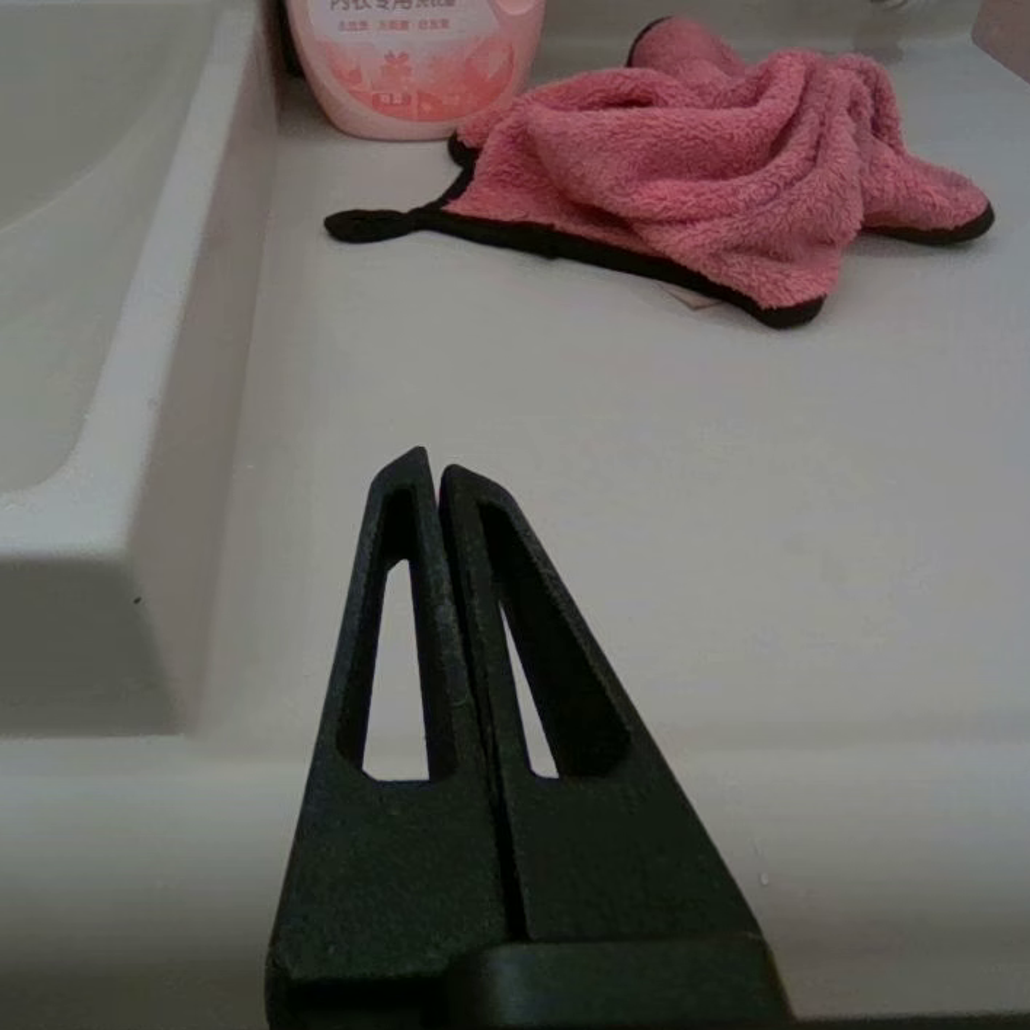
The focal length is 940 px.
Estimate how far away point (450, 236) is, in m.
0.346
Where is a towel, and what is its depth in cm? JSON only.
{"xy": [722, 166], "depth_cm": 30.0}
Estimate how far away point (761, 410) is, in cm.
27.3
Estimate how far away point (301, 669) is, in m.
0.211
